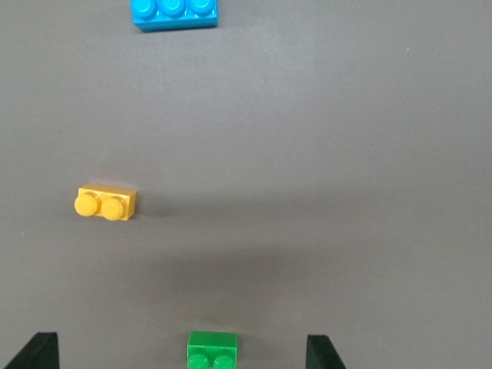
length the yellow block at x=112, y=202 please 6.8 cm
